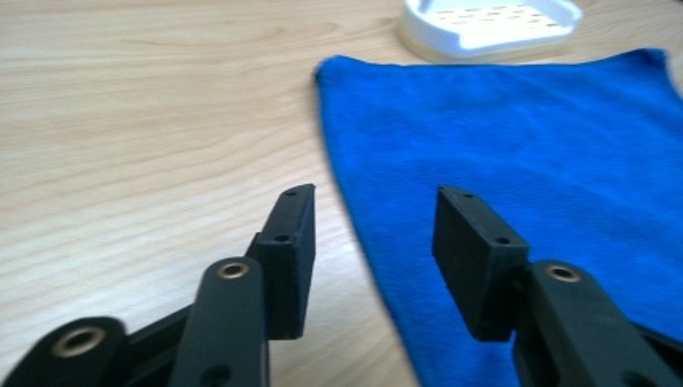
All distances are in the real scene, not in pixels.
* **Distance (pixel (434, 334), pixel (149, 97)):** 7.7 in
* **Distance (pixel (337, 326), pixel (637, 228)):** 6.9 in
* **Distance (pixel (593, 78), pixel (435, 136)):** 6.9 in
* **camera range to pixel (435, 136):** 8.6 in
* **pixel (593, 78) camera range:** 11.2 in
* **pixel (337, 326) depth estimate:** 5.5 in
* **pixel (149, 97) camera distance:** 7.9 in
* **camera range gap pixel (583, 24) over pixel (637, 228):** 7.0 in
